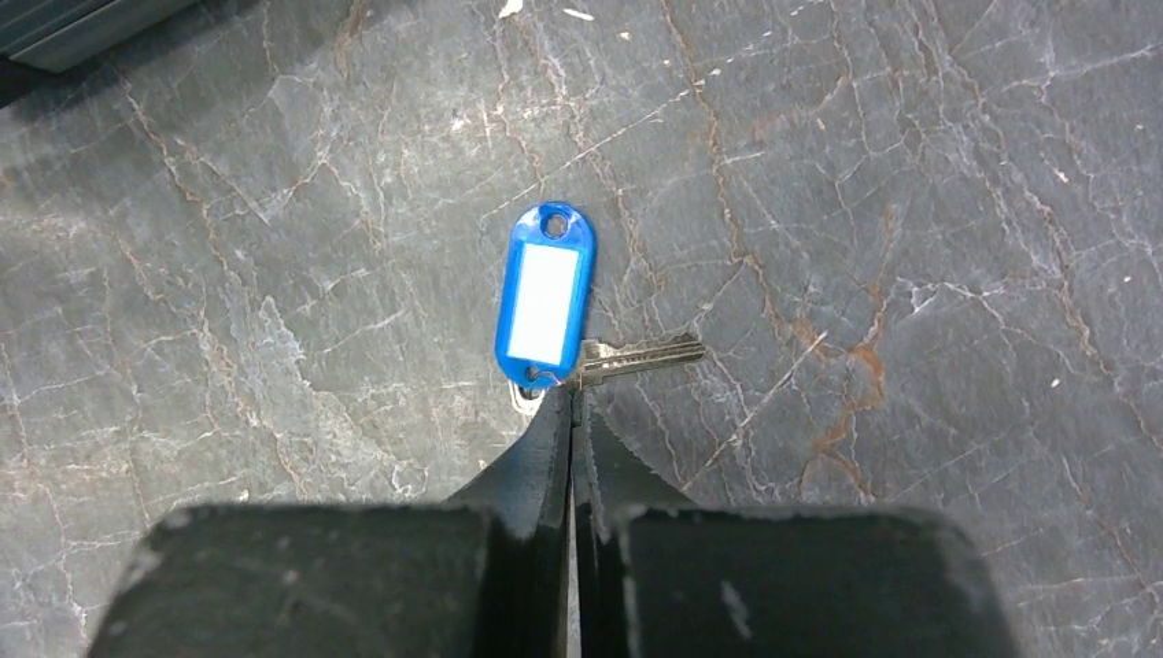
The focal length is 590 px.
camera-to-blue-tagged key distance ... 153 millimetres
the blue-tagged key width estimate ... 22 millimetres
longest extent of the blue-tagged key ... 49 millimetres
